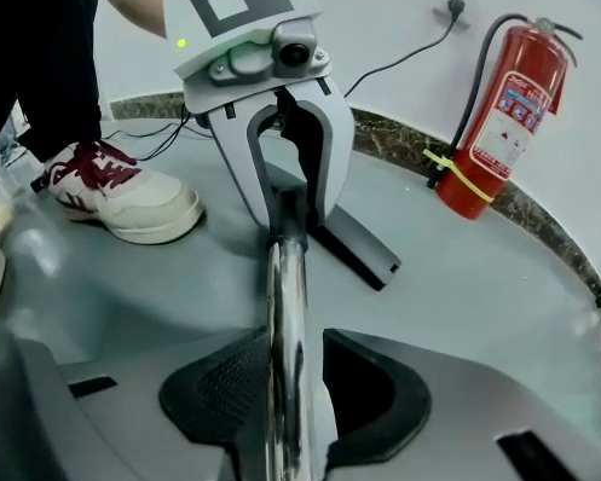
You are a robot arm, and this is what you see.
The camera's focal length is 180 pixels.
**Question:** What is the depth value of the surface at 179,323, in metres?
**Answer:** 0.145 m

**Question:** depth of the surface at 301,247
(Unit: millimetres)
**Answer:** 126 mm

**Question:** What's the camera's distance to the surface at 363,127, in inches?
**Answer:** 15.8 in

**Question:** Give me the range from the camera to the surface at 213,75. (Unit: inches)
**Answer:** 3.5 in

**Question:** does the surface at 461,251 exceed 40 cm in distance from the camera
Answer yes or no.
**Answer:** No

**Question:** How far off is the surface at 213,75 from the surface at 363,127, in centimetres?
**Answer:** 41.9 cm

